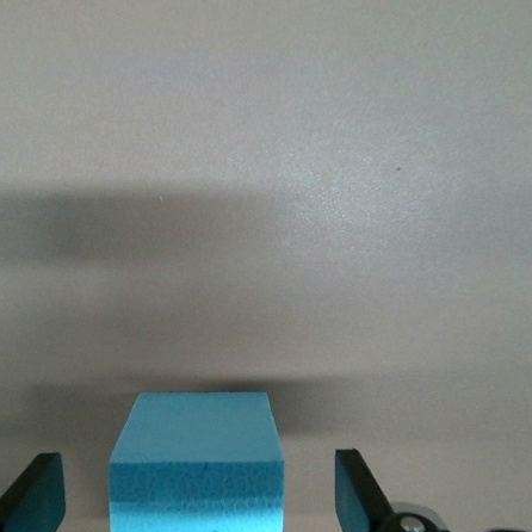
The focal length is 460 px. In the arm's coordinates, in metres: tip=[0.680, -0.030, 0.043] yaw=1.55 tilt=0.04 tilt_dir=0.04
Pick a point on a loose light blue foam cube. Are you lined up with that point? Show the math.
Loose light blue foam cube: pixel (193, 483)
Going straight down, the gripper lands at: (200, 456)
Offset right in the picture ≈ -0.002 m
Offset up in the picture ≈ -0.004 m
Picture right, in the arm's axes = (cos(yaw), sin(yaw)) = (cos(1.55), sin(1.55)) = (0.021, 1.000)
Picture up, in the arm's axes = (-sin(yaw), cos(yaw)) = (-1.000, 0.021)
Move = offset right × picture right + offset up × picture up = -0.002 × (0.021, 1.000) + (-0.004) × (-1.000, 0.021) = (0.004, -0.002) m
Goal = tip + move = (0.680, -0.030) + (0.004, -0.002) = (0.684, -0.032) m
Length of the move = √(0.004² + (-0.002)²) = 0.004 m
Lined up (within 0.02 m)? 0.004 < 0.02, so yes
